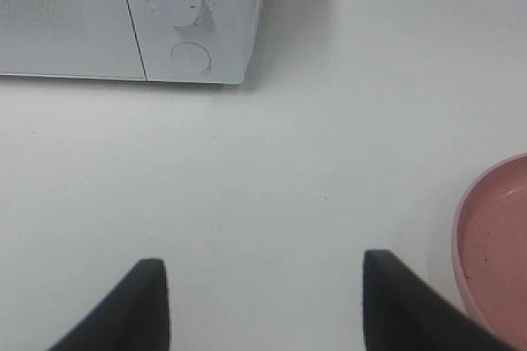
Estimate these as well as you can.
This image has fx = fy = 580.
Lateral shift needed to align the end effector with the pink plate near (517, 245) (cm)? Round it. 19 right
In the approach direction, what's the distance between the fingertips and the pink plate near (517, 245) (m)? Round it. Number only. 0.25
